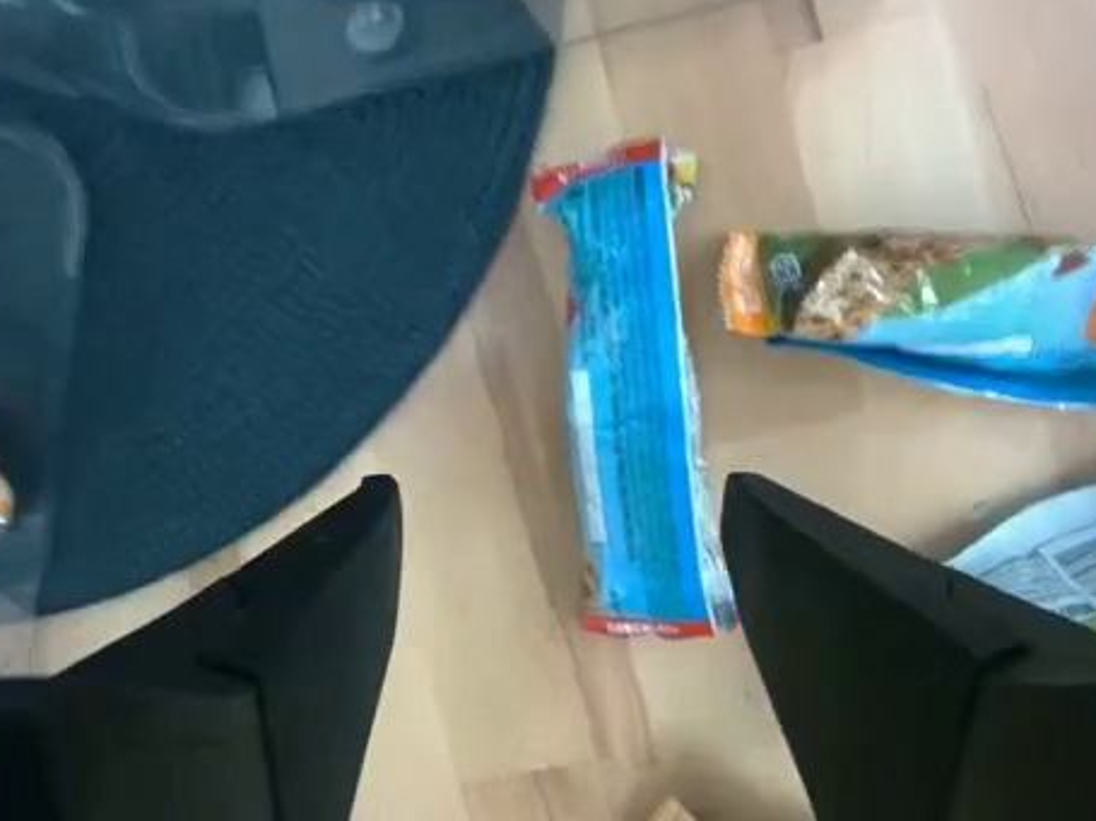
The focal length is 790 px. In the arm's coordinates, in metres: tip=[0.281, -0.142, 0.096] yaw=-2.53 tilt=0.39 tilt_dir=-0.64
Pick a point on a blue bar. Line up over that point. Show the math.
Blue bar: at (637, 424)
Spot straight below the gripper: (592, 461)
Gap right in the image ≈ 0.011 m
Gap up in the image ≈ 0.009 m
Image right, in the arm's axes = (cos(yaw), sin(yaw)) = (cos(-2.53), sin(-2.53)) = (-0.819, -0.574)
Image up, in the arm's axes = (-sin(yaw), cos(yaw)) = (0.574, -0.819)
Move = gap right × image right + gap up × image up = 0.011 × (-0.819, -0.574) + 0.009 × (0.574, -0.819) = (-0.004, -0.014) m
Target = tip + move = (0.281, -0.142) + (-0.004, -0.014) = (0.277, -0.156) m
Distance to move = √((-0.004)² + (-0.014)²) = 0.015 m
Lined up before moving (within 0.02 m)? 0.015 < 0.02, so yes
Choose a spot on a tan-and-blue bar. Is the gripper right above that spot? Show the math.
Tan-and-blue bar: at (993, 316)
Spot straight below the gripper: (592, 461)
Gap right in the image ≈ 0.094 m
Gap up in the image ≈ 0.034 m
Image right, in the arm's axes = (cos(yaw), sin(yaw)) = (cos(-2.53), sin(-2.53)) = (-0.819, -0.574)
Image up, in the arm's axes = (-sin(yaw), cos(yaw)) = (0.574, -0.819)
Move = gap right × image right + gap up × image up = 0.094 × (-0.819, -0.574) + 0.034 × (0.574, -0.819) = (-0.057, -0.082) m
Target = tip + move = (0.281, -0.142) + (-0.057, -0.082) = (0.224, -0.224) m
Distance to move = √((-0.057)² + (-0.082)²) = 0.100 m
Lined up (within 0.02 m)? 0.100 ≥ 0.02, so no
